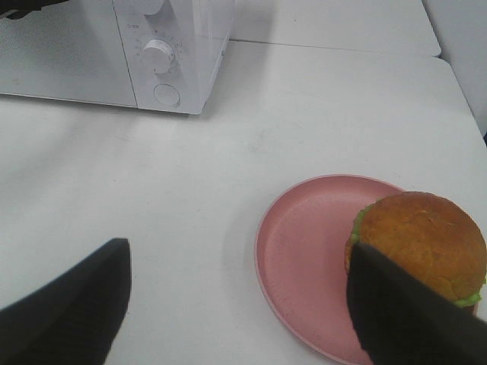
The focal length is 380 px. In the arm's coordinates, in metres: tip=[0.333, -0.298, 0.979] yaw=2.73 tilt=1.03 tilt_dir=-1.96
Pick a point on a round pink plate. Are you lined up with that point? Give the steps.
Round pink plate: at (304, 266)
Going straight down, the gripper lands: below the picture
Offset right in the picture ≈ 0.061 m
Offset up in the picture ≈ 0.107 m
Picture right, in the arm's axes = (cos(yaw), sin(yaw)) = (cos(2.73), sin(2.73)) = (-0.916, 0.400)
Picture up, in the arm's axes = (-sin(yaw), cos(yaw)) = (-0.400, -0.916)
Move = offset right · picture right + offset up · picture up = 0.061 · (-0.916, 0.400) + 0.107 · (-0.400, -0.916) = (-0.099, -0.074) m
Goal = tip + move = (0.333, -0.298) + (-0.099, -0.074) = (0.234, -0.372) m
Distance to move = √((-0.099)² + (-0.074)²) = 0.124 m
Lined up (within 0.02 m)? 0.124 ≥ 0.02, so no
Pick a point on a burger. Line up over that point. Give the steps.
Burger: at (418, 236)
Going straight down, the gripper lands: below the picture
Offset right in the picture ≈ 0.138 m
Offset up in the picture ≈ 0.093 m
Picture right, in the arm's axes = (cos(yaw), sin(yaw)) = (cos(2.73), sin(2.73)) = (-0.916, 0.400)
Picture up, in the arm's axes = (-sin(yaw), cos(yaw)) = (-0.400, -0.916)
Move = offset right · picture right + offset up · picture up = 0.138 · (-0.916, 0.400) + 0.093 · (-0.400, -0.916) = (-0.164, -0.030) m
Goal = tip + move = (0.333, -0.298) + (-0.164, -0.030) = (0.169, -0.328) m
Distance to move = √((-0.164)² + (-0.030)²) = 0.167 m
Lined up already (within 0.02 m)? 0.167 ≥ 0.02, so no
